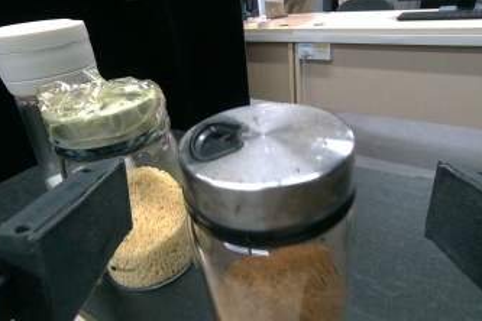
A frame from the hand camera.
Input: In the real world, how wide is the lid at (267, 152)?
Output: 5 cm
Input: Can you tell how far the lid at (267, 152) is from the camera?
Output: 9 cm
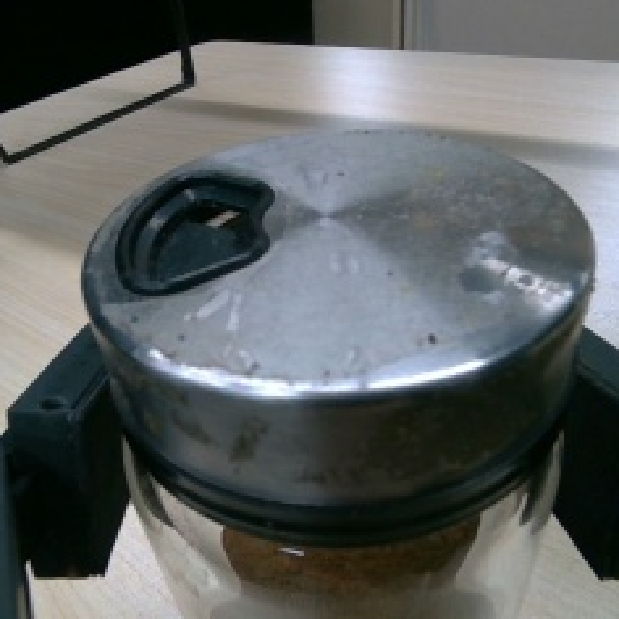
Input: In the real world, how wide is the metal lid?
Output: 4 cm
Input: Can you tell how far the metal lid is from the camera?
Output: 5 cm
